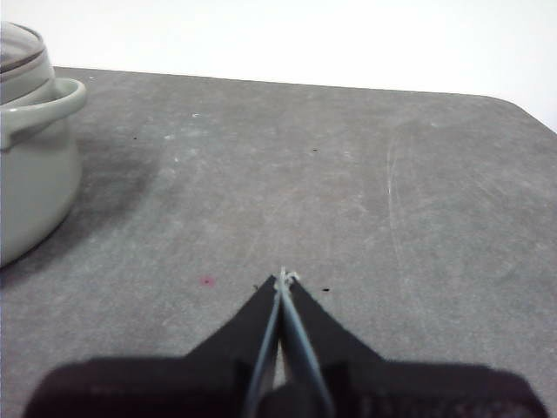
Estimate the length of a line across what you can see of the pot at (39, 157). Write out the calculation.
Physical span ≈ 14.5 cm
Edges: (43, 43), (43, 238)
Apparent span = 238 − 43 = 195 px
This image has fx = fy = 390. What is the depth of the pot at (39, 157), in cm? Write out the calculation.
Distance from the camera = focal length × physical span ÷ apparent span = 390 × 14.5 ÷ 195 = 29.0 cm
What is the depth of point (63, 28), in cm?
68.7
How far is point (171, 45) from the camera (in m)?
0.693
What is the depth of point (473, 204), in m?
0.408
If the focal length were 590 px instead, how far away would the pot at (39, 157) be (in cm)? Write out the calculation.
Distance from the camera = focal length × physical span ÷ apparent span = 590 × 14.5 ÷ 195 = 43.9 cm
